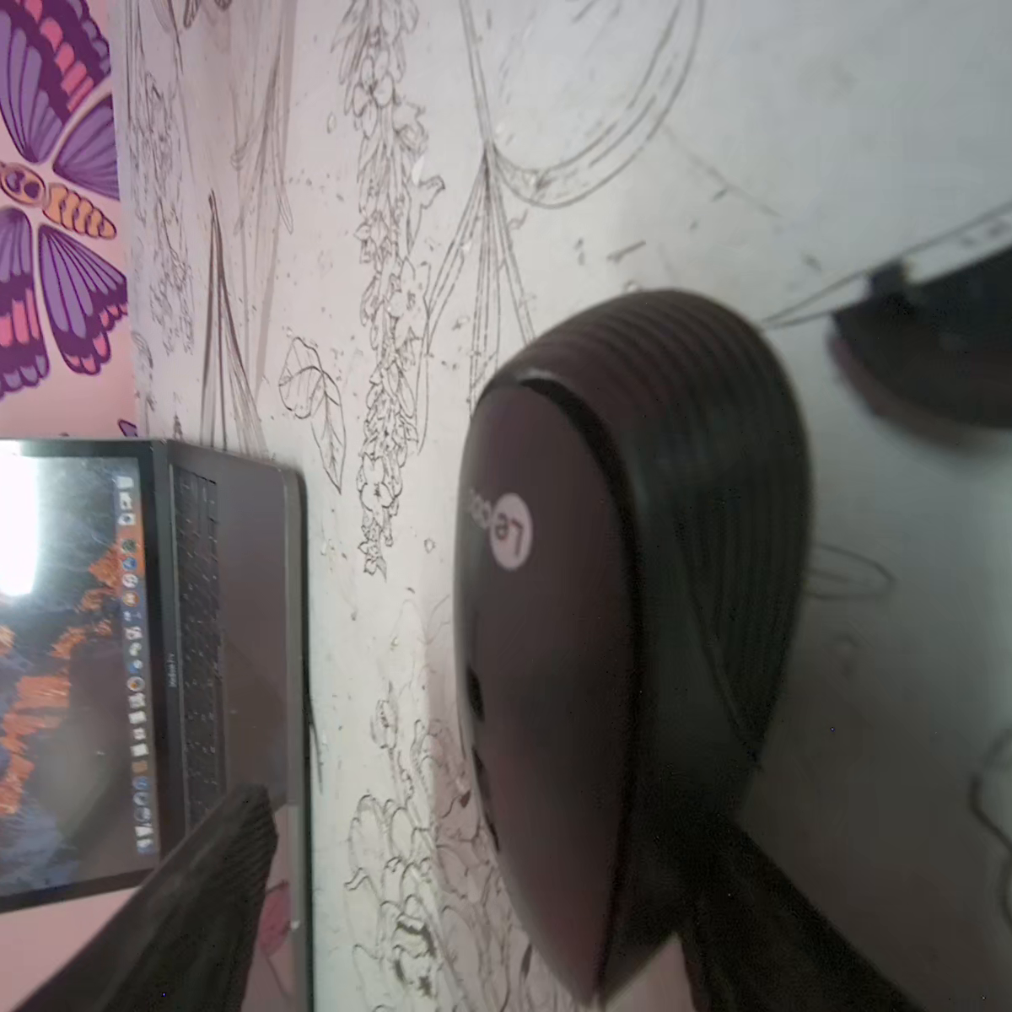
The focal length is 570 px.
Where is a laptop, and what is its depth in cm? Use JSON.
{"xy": [45, 599], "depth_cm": 36.5}
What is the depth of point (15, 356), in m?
0.486
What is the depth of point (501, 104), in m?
0.123
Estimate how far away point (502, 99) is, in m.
0.123
